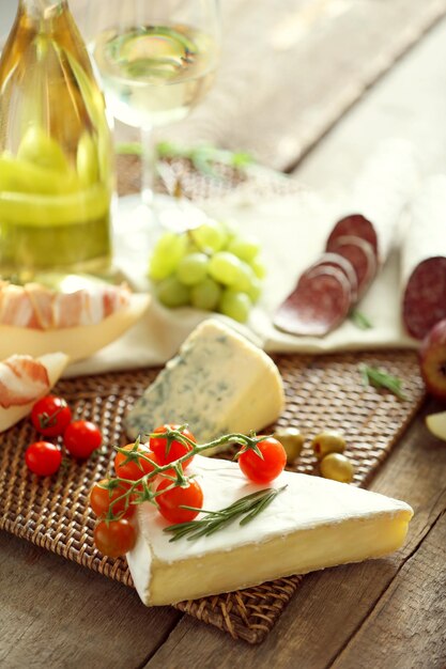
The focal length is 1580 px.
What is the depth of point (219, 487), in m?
1.045
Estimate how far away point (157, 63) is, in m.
1.231
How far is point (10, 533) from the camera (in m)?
1.079
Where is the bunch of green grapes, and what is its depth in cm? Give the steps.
Pixel: (208, 269)
Opposite edges: (150, 261), (262, 278)
Span in pixels = √((262 − 150)² + (278 − 261)²) = 113 px
Real span ≈ 9.0 cm
Depth = focal length × real span / span in pixels = 1580 × 9.0 / 113 = 125.8 cm
